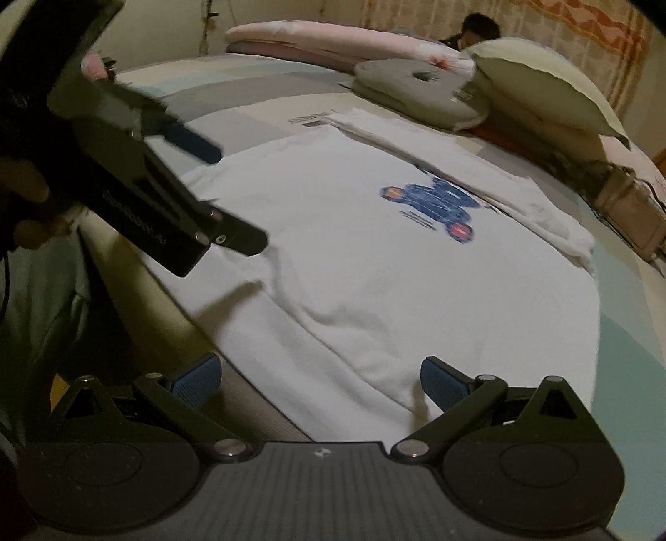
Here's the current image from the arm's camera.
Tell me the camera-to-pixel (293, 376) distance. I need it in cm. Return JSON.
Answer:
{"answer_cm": 15.8}
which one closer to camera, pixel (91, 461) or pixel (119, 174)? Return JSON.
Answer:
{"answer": "pixel (91, 461)"}
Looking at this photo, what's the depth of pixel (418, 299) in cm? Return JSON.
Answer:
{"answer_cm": 20.6}
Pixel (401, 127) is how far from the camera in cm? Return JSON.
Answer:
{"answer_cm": 47.7}
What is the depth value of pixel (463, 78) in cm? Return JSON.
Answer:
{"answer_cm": 62.0}
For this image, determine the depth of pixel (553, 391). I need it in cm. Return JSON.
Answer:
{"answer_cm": 6.9}
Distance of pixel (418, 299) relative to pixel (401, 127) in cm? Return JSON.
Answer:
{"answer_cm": 40.0}
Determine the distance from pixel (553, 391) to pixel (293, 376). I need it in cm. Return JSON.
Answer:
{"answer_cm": 12.3}
